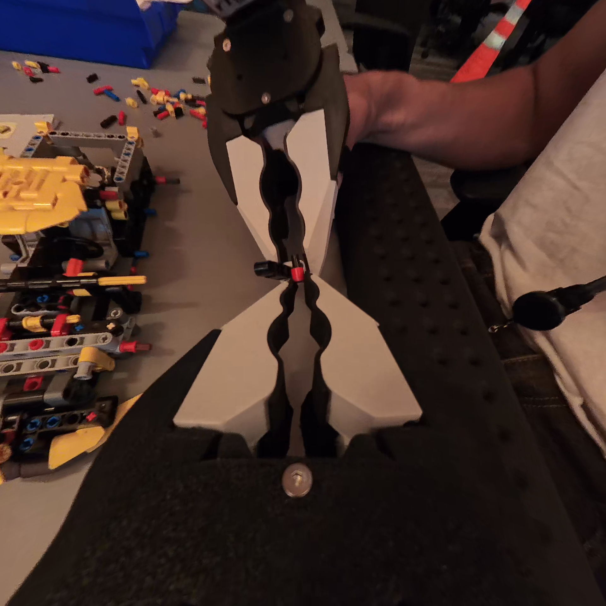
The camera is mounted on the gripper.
Is point (x=284, y=511) less than 11 centimetres away from where the picture was taken? Return a boolean.
true
Could you work out the distance between point (x=16, y=207) and point (x=228, y=90)? Round it. Spell it out.
thirteen centimetres
What's the length of the vector from point (x=144, y=58) to point (x=284, y=511)? Round it. Spell it out.
fifty-three centimetres
Estimate how far from the lens point (x=510, y=84) is. Round it. Spell it out.
twenty-eight centimetres
Depth estimate for point (x=228, y=90), please. Round it. Spell it out.
sixteen centimetres
Which is nearer to the camera, would you say: point (x=398, y=501) or point (x=8, y=418)?
point (x=398, y=501)
Which is the closer of the two, point (x=16, y=207) or point (x=144, y=58)?
point (x=16, y=207)
How far is point (x=8, y=418) from point (x=398, y=501)? Round it. Spell it out.
seventeen centimetres
